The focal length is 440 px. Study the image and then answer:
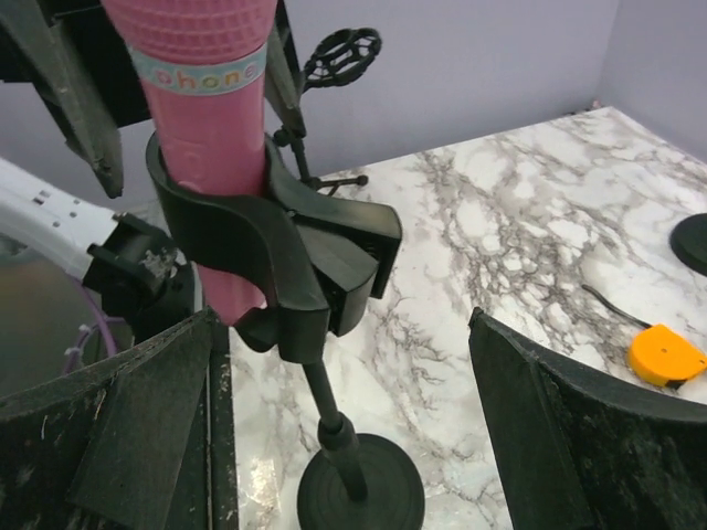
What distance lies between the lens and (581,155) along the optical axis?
67.9cm

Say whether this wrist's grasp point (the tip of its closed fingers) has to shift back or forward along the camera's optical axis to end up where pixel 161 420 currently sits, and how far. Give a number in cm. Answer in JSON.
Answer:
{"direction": "back", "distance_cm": 3.8}

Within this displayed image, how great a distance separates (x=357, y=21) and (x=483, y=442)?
0.58m

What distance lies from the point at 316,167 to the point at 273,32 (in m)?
0.61

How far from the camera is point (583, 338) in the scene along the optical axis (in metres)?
0.46

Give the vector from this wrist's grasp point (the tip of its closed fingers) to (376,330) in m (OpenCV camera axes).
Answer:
(0.029, 0.053, 0.347)

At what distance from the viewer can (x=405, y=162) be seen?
2.381ft

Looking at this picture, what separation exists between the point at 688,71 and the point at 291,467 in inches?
29.94

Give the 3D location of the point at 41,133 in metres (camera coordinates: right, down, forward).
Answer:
(-0.457, -0.195, 0.622)

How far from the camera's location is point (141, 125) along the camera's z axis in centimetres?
65.2

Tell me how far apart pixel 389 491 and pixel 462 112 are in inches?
24.97

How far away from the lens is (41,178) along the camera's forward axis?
0.66m

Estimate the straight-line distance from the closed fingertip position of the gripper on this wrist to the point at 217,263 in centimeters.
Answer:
4.9

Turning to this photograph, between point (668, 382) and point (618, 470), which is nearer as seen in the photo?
point (618, 470)

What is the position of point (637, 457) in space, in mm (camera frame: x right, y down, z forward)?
(40, 27, 61)

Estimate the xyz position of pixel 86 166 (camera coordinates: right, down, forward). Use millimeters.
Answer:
(-421, -158, 670)

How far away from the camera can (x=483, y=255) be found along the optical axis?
557 mm

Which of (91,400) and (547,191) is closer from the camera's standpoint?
(91,400)

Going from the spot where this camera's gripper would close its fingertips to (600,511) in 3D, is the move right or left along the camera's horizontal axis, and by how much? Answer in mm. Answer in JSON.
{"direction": "right", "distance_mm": 48}

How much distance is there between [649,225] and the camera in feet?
1.82

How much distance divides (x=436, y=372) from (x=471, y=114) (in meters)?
0.52

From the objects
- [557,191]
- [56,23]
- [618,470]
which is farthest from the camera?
[557,191]

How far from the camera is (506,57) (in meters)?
0.72

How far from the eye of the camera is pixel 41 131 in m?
0.62

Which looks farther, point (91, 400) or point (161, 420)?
point (161, 420)

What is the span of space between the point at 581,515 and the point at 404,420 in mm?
357

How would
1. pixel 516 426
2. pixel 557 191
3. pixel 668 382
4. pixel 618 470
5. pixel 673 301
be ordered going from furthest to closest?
1. pixel 557 191
2. pixel 673 301
3. pixel 668 382
4. pixel 516 426
5. pixel 618 470
